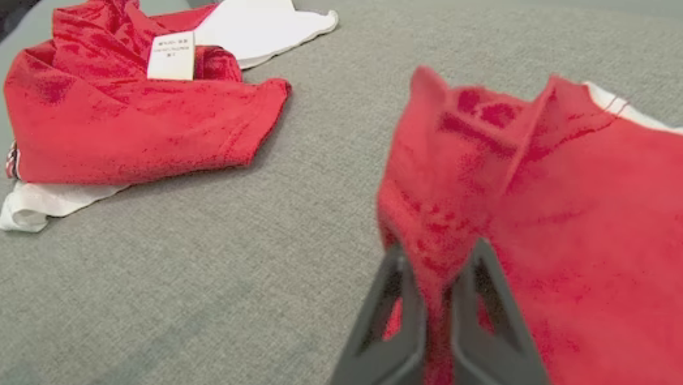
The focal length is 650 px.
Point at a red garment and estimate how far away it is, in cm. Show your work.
Position in the image: (115, 125)
Edge pixels: (5, 84), (287, 84)
Size in pixels = 287 - 5 = 282 px
Actual size: about 16.4 cm
Depth = focal length * actual size / size in pixels = 650 * 16.4 / 282 = 37.8 cm
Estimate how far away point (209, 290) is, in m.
0.28
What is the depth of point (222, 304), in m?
0.27
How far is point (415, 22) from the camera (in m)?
0.44
